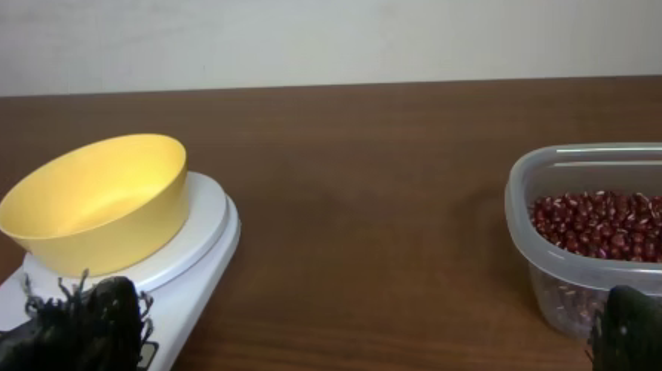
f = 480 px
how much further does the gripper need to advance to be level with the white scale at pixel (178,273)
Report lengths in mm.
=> 175mm.
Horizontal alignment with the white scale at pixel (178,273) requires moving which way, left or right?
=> Left.
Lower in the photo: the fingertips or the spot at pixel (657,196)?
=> The fingertips.
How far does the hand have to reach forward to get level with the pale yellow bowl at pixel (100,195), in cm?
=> 24.5cm.
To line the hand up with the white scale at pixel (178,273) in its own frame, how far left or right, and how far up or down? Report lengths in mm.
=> Left 130mm, down 146mm.
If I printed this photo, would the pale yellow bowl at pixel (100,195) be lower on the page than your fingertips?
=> No.
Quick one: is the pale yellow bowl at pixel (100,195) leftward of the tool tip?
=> Yes.
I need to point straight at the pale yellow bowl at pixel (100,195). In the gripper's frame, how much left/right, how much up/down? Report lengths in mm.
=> Left 215mm, down 130mm.
